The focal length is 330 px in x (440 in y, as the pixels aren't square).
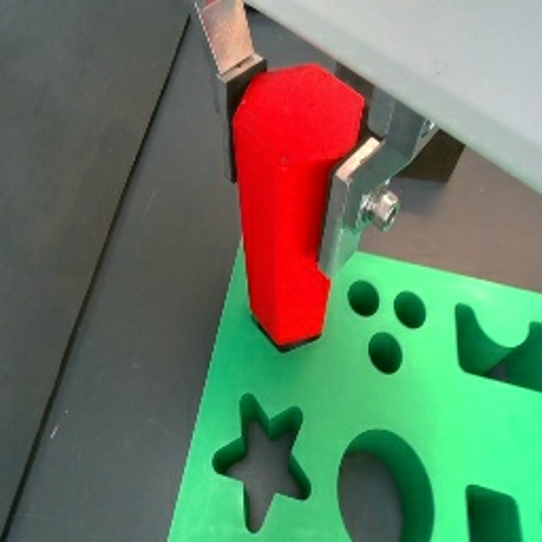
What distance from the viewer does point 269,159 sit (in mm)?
116

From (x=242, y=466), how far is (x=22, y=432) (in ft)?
0.515

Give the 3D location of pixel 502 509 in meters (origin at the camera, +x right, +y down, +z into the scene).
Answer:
(0.136, 0.101, 0.188)

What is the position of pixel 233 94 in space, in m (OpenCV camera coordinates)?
(-0.012, -0.054, 0.134)

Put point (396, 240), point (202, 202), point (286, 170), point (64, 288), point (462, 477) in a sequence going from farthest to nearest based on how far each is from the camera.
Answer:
point (202, 202) > point (396, 240) > point (64, 288) > point (462, 477) > point (286, 170)

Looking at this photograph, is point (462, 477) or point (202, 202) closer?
point (462, 477)

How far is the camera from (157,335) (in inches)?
10.84

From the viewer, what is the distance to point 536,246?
305mm

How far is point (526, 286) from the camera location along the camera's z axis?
0.288 m

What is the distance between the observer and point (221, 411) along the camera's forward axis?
201 mm

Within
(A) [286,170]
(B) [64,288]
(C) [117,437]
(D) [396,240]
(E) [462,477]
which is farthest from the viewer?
(D) [396,240]

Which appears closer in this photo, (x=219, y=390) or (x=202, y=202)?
(x=219, y=390)

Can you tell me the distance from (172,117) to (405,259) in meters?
0.281

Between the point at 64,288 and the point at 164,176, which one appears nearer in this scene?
the point at 64,288

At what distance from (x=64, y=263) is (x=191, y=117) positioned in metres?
0.189

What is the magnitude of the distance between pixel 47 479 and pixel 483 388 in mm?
296

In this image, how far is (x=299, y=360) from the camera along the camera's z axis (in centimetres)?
21.3

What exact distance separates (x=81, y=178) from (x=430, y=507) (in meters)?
0.327

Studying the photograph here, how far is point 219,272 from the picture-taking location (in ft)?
0.982

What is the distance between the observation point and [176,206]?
13.05 inches

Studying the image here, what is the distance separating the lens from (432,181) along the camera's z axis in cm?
34.0

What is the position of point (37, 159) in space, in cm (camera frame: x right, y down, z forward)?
(-19.1, -7.1, 27.5)

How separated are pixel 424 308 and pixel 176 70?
364 millimetres
